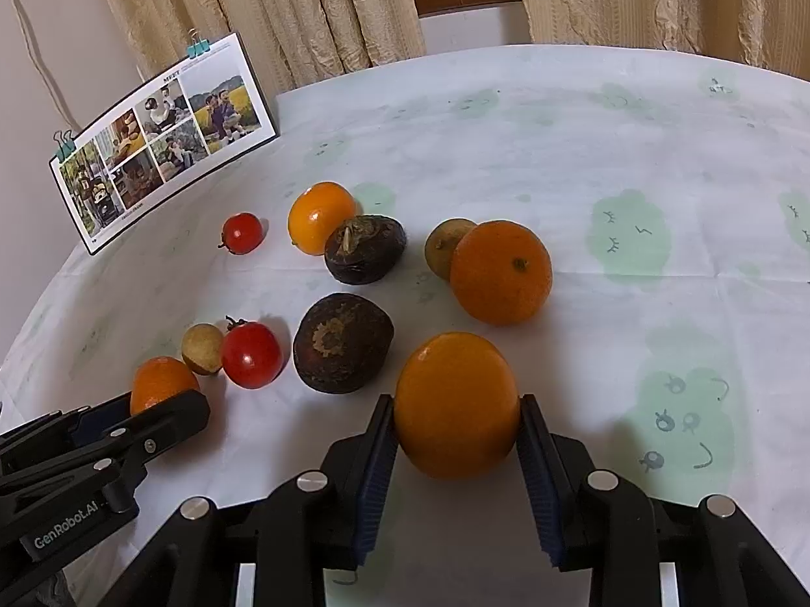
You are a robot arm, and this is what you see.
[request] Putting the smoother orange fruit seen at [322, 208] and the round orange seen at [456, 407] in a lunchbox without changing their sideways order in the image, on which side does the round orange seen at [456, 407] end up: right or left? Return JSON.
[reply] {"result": "right"}
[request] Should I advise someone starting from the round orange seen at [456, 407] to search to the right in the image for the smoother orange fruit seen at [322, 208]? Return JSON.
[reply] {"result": "no"}
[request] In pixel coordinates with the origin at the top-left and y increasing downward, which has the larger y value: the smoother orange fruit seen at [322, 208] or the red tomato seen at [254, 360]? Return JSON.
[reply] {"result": "the red tomato"}
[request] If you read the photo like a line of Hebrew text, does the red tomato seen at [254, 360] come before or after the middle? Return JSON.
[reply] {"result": "after"}
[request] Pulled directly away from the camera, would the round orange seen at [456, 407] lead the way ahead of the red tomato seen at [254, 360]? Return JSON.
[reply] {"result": "no"}
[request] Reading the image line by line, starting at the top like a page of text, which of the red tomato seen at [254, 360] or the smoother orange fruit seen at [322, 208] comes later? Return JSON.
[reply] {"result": "the red tomato"}
